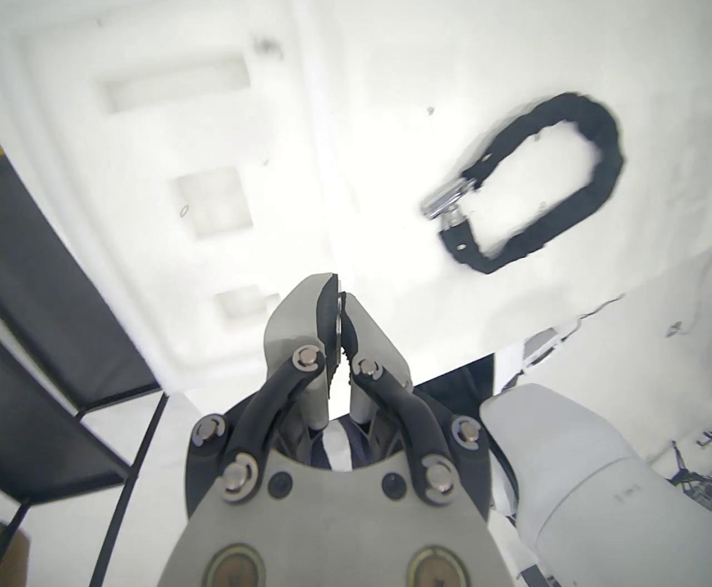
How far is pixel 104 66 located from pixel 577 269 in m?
0.55

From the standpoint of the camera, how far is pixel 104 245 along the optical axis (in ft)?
0.59

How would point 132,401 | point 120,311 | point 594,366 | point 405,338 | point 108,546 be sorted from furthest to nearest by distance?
point 594,366 → point 132,401 → point 108,546 → point 405,338 → point 120,311

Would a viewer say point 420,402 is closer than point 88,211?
Yes

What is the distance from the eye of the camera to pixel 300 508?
55mm

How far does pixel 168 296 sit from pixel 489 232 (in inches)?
13.21

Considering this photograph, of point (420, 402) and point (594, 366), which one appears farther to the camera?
point (594, 366)

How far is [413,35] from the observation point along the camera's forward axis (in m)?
0.21

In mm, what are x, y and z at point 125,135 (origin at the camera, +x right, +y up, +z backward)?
(-138, 105, -161)

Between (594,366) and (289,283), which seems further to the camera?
(594,366)

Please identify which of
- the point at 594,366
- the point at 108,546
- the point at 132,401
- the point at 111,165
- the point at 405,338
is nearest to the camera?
the point at 111,165

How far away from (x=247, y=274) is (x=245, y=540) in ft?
0.64

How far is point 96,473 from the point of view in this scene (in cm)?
60.5

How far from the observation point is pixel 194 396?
29.2cm

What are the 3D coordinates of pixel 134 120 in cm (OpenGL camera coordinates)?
(-13.2, 11.4, -16.0)

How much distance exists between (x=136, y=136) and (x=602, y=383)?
2883 millimetres

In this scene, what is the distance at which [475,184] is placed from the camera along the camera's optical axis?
10.03 inches

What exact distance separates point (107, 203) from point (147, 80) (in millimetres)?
83

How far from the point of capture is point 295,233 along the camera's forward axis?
0.23 metres

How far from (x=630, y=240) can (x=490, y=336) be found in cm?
26.0

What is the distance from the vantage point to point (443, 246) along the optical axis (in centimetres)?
30.1

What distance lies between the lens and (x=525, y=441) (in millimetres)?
412

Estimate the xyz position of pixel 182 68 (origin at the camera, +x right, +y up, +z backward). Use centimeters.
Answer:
(-10.0, 14.5, -15.7)
